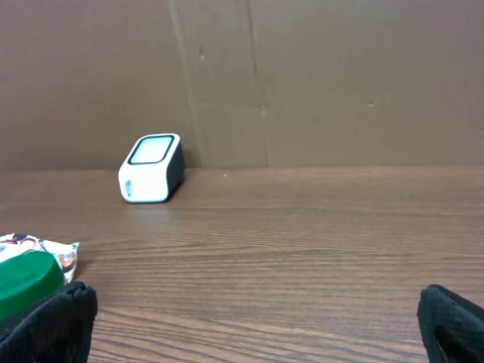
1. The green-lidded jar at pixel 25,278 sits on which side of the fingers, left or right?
Left.
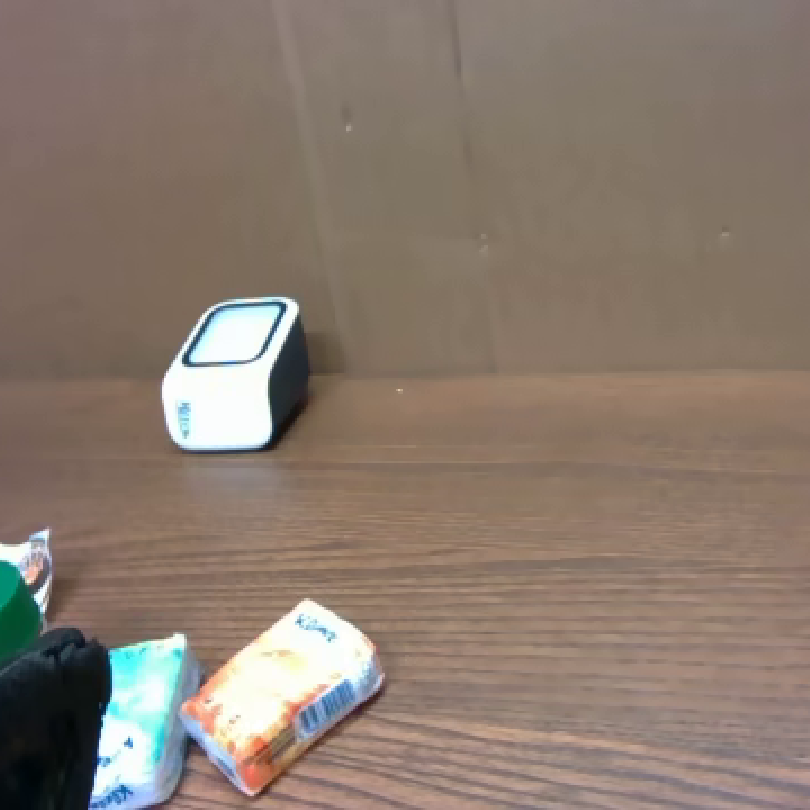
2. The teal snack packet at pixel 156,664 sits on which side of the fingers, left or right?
Left.
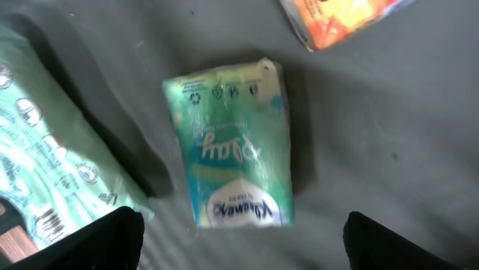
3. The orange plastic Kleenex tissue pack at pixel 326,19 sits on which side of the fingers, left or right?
Right.
